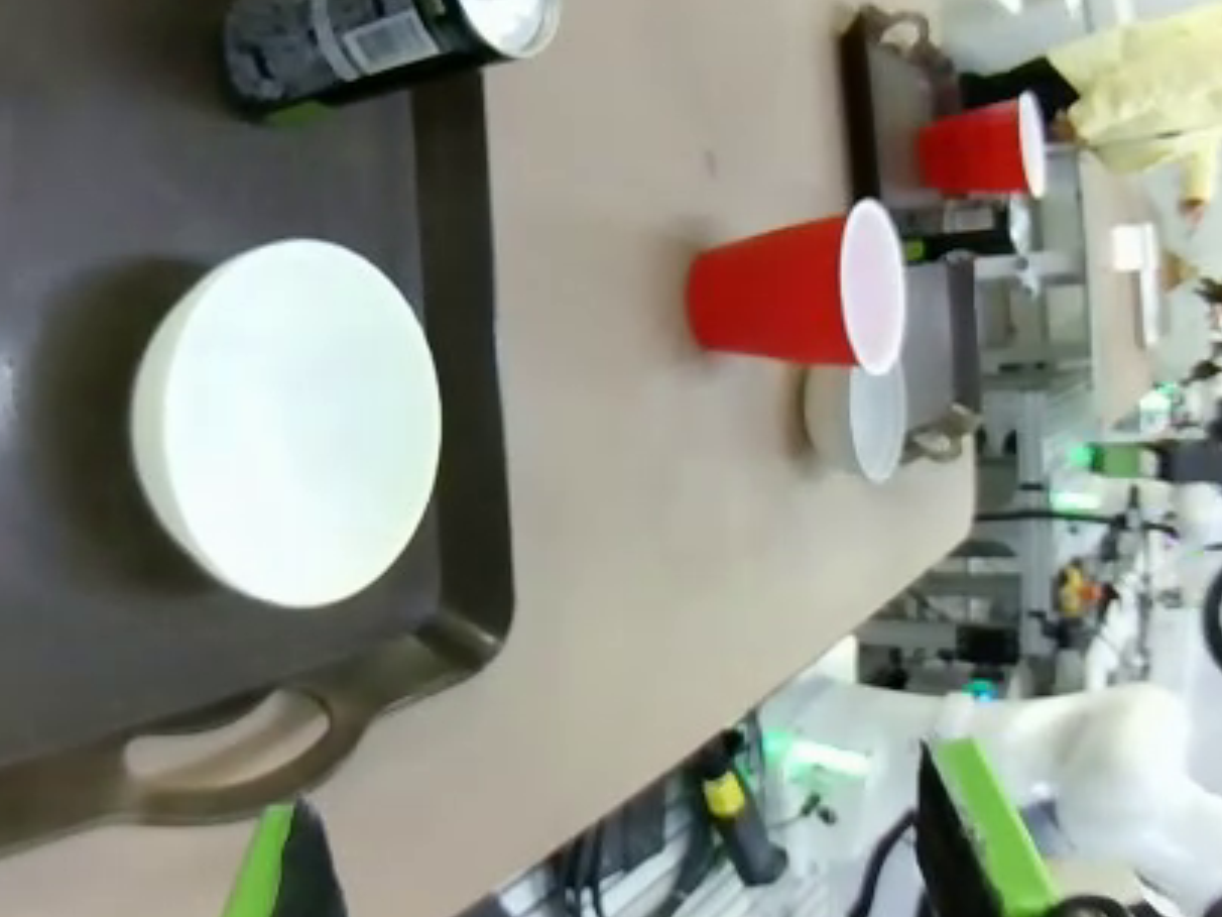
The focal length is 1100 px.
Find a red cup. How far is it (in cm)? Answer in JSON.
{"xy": [806, 295], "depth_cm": 59.7}
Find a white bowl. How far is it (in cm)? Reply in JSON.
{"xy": [288, 388], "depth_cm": 34.0}
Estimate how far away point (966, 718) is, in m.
1.03
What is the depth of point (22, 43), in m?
0.31
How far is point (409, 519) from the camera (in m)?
0.38
